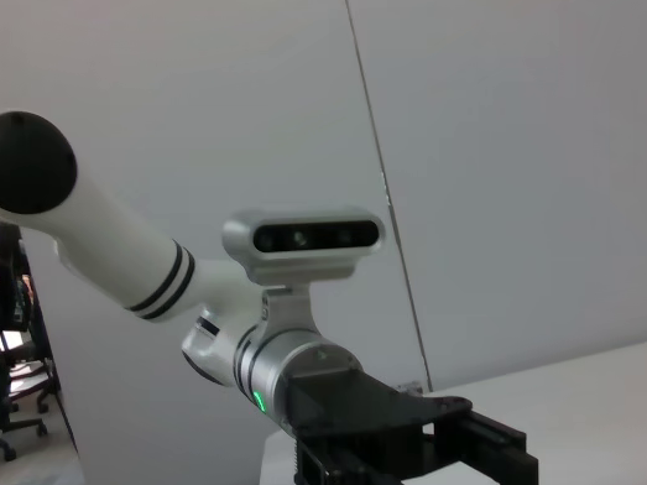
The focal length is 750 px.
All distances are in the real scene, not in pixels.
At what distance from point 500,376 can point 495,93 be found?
316 mm

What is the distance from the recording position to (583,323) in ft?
2.764

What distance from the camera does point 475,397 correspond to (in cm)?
79.8

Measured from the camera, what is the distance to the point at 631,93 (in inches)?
32.26

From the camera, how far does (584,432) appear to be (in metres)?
0.657

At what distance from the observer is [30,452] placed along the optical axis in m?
2.622

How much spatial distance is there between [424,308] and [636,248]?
248 millimetres

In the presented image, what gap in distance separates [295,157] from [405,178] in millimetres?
123

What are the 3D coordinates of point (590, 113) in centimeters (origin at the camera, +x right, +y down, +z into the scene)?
(29.6, -14.3, 82.1)

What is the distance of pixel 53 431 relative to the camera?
277.9 cm

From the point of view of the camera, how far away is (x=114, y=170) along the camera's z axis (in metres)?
0.814

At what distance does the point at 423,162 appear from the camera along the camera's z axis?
822 mm

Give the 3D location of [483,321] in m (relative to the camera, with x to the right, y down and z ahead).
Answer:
(0.181, 0.089, 0.842)

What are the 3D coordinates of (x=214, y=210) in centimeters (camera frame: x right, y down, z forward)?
(-11.8, -3.4, 82.1)

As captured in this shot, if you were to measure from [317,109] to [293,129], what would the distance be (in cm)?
3.3

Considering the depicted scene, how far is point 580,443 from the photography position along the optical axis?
63.8cm

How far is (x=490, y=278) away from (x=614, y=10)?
323 millimetres

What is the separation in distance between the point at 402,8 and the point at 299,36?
115 mm
